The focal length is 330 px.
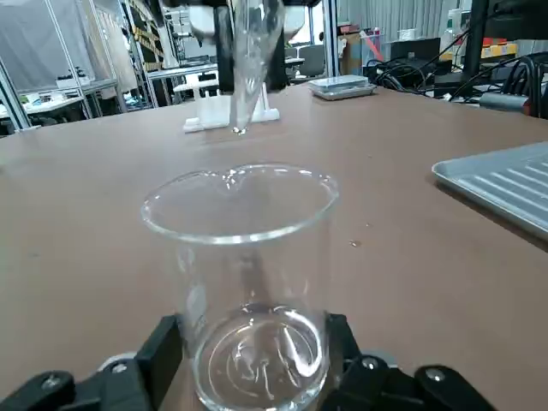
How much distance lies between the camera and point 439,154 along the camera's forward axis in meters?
0.426

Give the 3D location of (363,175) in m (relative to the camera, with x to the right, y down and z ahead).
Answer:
(0.105, -0.037, 0.394)

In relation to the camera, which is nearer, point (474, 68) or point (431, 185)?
point (431, 185)

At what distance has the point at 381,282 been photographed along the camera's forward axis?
221 millimetres

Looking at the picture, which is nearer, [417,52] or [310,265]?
[310,265]

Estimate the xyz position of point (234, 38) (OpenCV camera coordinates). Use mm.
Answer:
(-25, -101, 197)

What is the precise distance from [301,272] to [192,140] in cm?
51.4

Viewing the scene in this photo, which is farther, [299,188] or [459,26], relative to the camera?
[459,26]

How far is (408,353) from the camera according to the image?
0.558ft

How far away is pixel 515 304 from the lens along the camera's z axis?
0.190 m

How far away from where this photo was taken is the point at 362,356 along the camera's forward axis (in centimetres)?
10.6

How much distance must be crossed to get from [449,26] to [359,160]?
3.626 ft

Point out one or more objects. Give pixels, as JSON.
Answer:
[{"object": "clear glass beaker", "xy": [257, 334]}]

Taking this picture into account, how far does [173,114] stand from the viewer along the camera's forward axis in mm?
1048

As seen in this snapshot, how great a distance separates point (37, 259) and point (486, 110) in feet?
2.326

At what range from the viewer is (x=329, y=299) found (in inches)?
8.42

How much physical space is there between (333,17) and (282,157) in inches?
38.30

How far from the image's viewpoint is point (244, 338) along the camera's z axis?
0.581 ft
